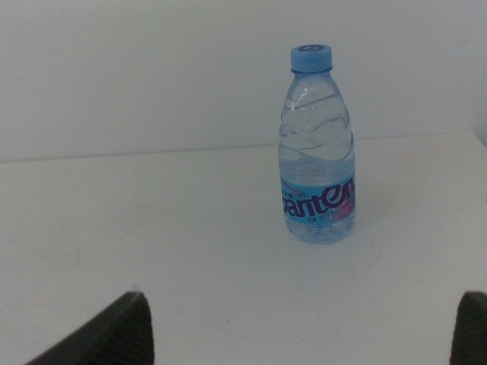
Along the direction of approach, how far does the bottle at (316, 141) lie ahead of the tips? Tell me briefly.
The gripper's remaining advance to be level with the bottle at (316, 141) is 28.2 cm.
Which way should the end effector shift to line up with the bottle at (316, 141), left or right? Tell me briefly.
The side of the gripper that the bottle at (316, 141) is on is the right.
